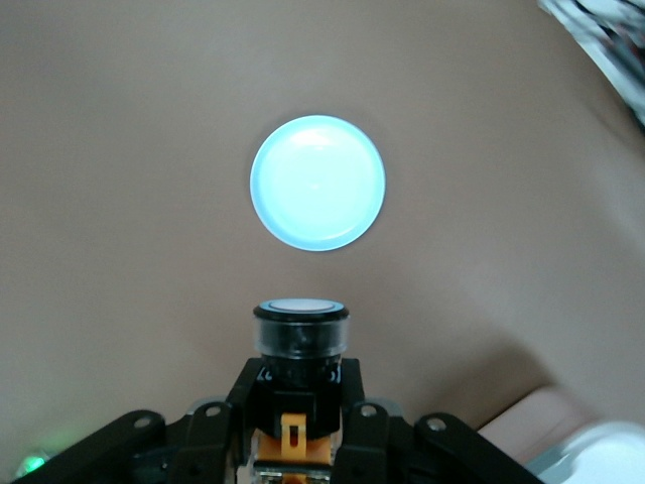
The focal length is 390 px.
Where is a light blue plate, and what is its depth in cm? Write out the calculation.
Position in the image: (316, 171)
Edges: (257, 213), (378, 153)
Span in the image = √((378 − 257)² + (213 − 153)²) = 135 px
True span ≈ 18.7 cm
Distance = focal length × true span / span in the image = 390 × 18.7 / 135 = 54.0 cm
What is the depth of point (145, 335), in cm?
59.7
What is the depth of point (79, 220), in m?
0.567
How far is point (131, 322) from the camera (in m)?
0.594
